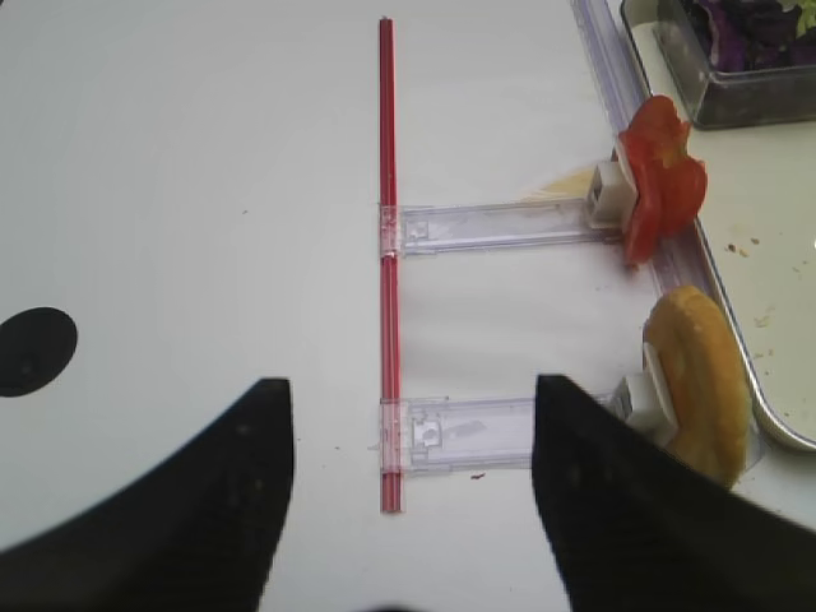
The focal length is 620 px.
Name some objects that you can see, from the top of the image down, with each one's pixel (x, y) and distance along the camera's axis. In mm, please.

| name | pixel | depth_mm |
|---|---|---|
| purple lettuce | [737, 36] | 439 |
| clear plastic container | [712, 98] | 415 |
| red tomato slice | [685, 182] | 345 |
| red tomato slice | [641, 235] | 346 |
| black round disc | [37, 344] | 384 |
| toasted bread bun | [703, 369] | 253 |
| red rod | [392, 500] | 317 |

